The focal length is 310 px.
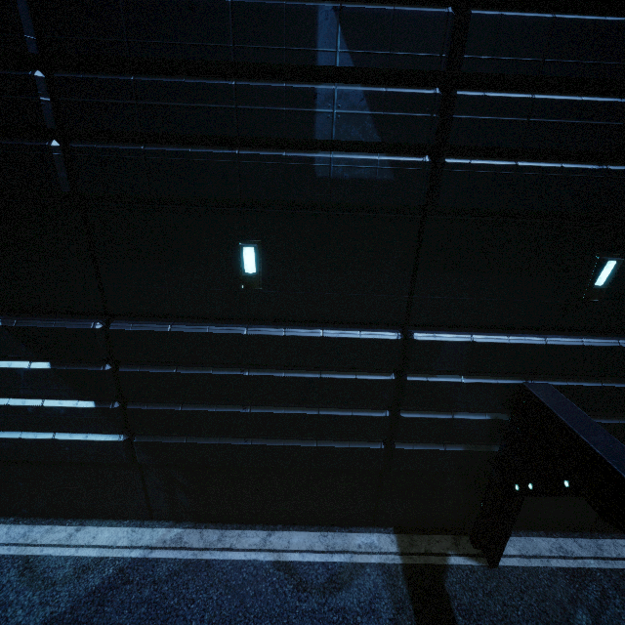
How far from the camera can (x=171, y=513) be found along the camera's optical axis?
8.34 m

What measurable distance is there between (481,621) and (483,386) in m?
5.12

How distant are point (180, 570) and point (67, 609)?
2.22 metres

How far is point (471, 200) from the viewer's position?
5254 mm

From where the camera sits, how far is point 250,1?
4305 millimetres

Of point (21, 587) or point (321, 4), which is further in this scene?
point (21, 587)

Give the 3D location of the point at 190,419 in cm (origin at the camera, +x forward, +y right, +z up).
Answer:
(693, -270, -237)

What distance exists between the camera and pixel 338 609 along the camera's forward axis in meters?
6.85

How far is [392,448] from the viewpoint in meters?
7.32

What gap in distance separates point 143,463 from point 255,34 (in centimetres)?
869

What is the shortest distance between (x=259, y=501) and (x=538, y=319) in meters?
7.86

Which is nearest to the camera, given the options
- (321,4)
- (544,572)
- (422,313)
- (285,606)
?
(321,4)

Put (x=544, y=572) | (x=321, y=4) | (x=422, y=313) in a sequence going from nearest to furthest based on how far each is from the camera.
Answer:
(x=321, y=4), (x=422, y=313), (x=544, y=572)

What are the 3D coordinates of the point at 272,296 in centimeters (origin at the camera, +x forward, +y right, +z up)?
(610, -77, 31)

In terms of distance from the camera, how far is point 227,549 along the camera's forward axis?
7902 mm

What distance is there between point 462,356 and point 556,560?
646 centimetres

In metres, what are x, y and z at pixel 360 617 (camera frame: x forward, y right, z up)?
(6.73, 1.04, -6.58)

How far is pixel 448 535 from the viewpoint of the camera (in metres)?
8.42

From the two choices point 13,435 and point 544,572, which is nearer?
point 13,435

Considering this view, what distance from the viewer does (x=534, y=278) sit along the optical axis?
19.6 feet

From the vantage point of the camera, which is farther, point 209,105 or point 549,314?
point 549,314

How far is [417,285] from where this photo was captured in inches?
237

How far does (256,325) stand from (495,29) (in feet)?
19.6
